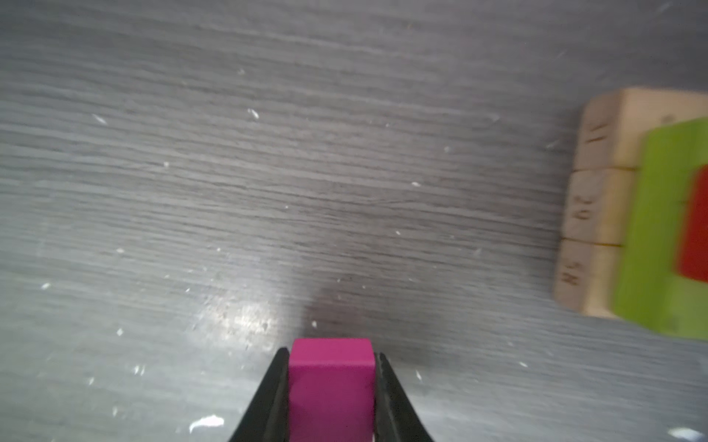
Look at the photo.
camera depth of the pink cube: 8.2 centimetres
estimated depth of the tan planks: 8.7 centimetres
approx. length of the tan planks: 2.4 centimetres
3D distance between the tan planks at (598,203) and the pink cube at (330,385): 11.0 centimetres
